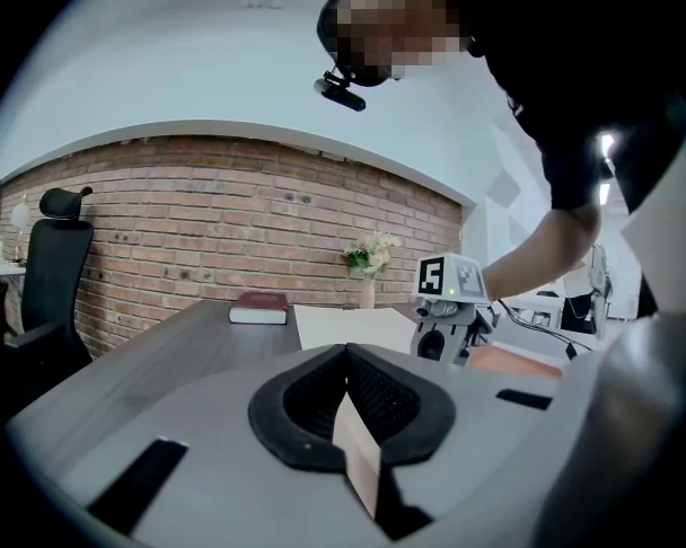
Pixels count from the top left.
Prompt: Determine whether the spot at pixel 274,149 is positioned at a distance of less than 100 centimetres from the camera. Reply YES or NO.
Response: YES

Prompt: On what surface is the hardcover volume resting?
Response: It is resting on a dark grey table.

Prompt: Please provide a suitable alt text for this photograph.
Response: Fisheye view from a gripper holding a pale, flat item over a table, with a person and a brick wall beyond.

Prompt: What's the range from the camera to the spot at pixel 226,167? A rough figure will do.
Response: Around 55 centimetres

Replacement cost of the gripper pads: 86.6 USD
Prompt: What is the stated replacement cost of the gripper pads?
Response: The stated replacement cost of the gripper pads is 86.6 USD.

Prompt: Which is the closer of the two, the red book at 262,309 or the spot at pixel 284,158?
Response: The red book at 262,309

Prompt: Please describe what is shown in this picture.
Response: A wide-angle view past a dark gripper holding a thin, pale item shows a table with a dark red book, a vase of flowers and a second device held by a person in black, with a brick wall and an office chair behind.

